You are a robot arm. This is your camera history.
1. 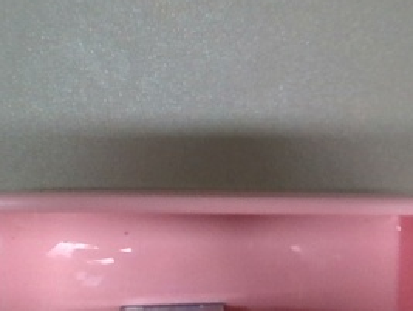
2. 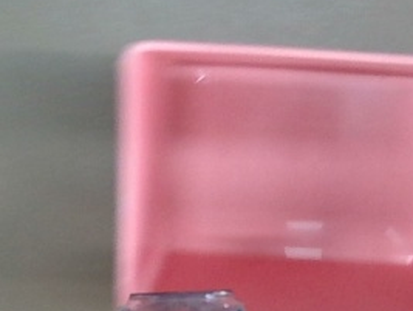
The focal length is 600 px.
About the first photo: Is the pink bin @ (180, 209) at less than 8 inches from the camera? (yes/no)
Yes.
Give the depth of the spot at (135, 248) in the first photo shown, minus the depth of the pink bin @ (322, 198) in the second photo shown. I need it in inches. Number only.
-3.8
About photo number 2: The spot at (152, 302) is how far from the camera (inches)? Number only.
7.0
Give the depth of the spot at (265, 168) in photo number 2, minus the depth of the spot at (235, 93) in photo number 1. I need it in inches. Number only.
3.8
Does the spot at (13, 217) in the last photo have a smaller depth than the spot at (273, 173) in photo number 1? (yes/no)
No.
